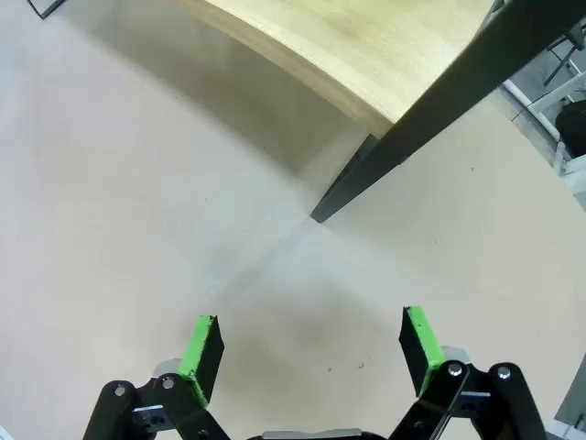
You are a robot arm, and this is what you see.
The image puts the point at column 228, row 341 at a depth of 9.3 inches.
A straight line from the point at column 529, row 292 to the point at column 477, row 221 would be 4.0 inches long.
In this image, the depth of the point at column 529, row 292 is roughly 10.6 inches.
